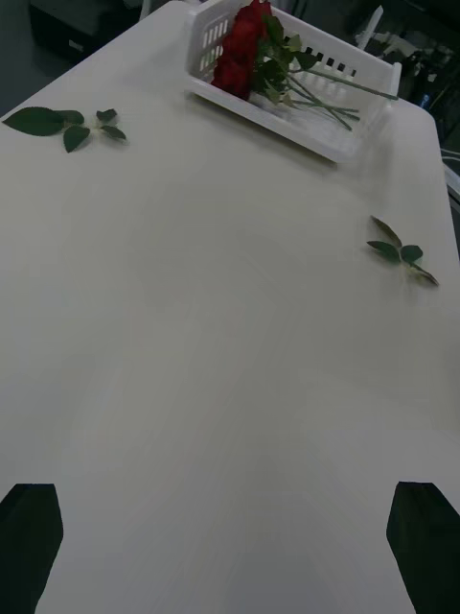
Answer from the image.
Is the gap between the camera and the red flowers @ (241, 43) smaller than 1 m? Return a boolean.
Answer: true
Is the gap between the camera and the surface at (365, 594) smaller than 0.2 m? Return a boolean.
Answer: false
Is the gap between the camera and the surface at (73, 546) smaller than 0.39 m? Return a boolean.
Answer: true
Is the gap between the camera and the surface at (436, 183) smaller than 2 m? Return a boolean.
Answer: true
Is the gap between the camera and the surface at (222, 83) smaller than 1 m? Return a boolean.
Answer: true
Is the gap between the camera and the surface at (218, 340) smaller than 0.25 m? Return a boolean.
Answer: false
